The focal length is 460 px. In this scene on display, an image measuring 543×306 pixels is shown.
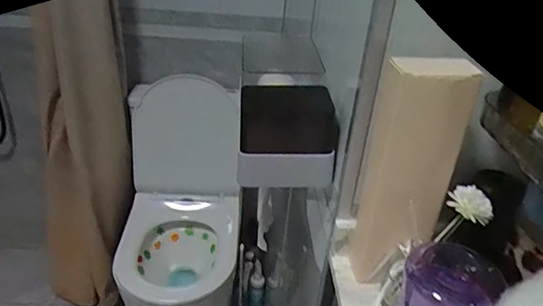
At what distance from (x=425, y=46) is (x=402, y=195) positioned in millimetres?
158

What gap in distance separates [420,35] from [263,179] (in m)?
0.286

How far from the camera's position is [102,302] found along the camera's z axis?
148.6 centimetres

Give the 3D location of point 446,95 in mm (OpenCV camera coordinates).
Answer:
(165, -55, 437)

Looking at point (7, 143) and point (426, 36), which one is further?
point (7, 143)

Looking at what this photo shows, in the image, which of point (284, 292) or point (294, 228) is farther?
point (284, 292)

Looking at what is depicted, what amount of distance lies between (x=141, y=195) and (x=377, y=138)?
1.071m

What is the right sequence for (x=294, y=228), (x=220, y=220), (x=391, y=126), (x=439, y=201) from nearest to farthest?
1. (x=391, y=126)
2. (x=439, y=201)
3. (x=294, y=228)
4. (x=220, y=220)

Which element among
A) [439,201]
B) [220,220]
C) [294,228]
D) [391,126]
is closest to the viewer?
[391,126]

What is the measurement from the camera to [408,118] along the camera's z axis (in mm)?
450

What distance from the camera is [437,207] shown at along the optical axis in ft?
1.670

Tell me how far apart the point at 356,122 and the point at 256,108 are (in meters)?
0.209

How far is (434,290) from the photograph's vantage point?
43.6 cm

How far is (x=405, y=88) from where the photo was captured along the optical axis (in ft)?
1.420

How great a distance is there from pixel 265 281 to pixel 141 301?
18.66 inches

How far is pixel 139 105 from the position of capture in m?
1.320

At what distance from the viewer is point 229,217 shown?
1.423 m

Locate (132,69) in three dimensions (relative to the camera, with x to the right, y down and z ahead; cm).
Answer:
(-39.8, -23.9, 132.1)

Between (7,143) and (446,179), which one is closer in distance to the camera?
(446,179)

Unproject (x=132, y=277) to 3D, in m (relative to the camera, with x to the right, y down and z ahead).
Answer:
(-0.350, 0.314, 1.165)

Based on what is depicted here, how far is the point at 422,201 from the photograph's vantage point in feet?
1.650

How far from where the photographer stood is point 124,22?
4.277 feet

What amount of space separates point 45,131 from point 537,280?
1292 mm
